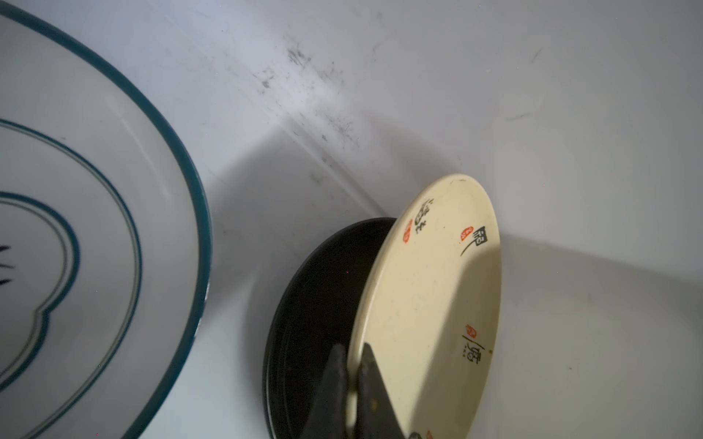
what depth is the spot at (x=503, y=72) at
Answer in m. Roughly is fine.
0.11 m
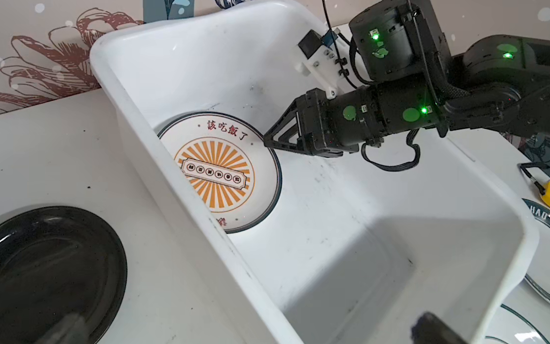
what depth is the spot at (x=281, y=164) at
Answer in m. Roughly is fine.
0.50 m
